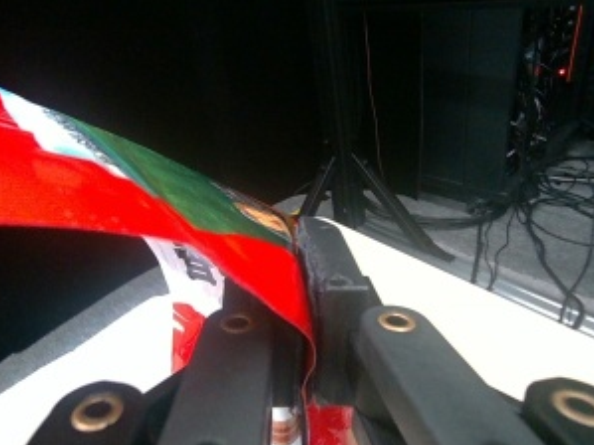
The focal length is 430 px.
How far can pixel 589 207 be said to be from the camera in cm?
141.9

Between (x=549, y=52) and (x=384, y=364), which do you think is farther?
(x=549, y=52)

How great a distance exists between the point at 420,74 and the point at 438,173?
351 mm

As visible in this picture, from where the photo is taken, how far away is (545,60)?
4.653ft

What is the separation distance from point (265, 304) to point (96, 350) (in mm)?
321

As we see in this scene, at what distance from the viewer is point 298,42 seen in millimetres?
1098

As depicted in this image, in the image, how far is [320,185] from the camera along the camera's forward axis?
131.8 cm

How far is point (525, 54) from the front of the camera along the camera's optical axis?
50.90 inches

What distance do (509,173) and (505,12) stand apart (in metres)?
0.479

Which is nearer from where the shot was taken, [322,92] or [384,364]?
[384,364]

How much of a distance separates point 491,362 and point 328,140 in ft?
3.270

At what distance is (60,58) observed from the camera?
690mm

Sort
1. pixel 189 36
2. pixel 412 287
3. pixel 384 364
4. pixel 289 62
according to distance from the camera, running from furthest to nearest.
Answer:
pixel 289 62
pixel 189 36
pixel 412 287
pixel 384 364

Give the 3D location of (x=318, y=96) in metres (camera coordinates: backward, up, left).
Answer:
(-1.192, 0.345, -0.057)

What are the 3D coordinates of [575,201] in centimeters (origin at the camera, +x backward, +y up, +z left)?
(-143.8, 6.6, -86.8)

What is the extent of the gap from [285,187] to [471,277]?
582mm

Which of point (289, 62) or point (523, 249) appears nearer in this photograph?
point (289, 62)

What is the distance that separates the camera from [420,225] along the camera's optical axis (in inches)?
57.80

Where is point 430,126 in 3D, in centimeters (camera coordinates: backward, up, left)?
(-135.0, 29.2, -39.9)

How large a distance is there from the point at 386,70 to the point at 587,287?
2.510 ft

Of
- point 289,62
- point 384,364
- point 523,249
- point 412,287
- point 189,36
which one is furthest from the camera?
point 523,249

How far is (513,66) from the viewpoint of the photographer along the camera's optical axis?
1.173 metres

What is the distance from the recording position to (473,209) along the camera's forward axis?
145.1cm
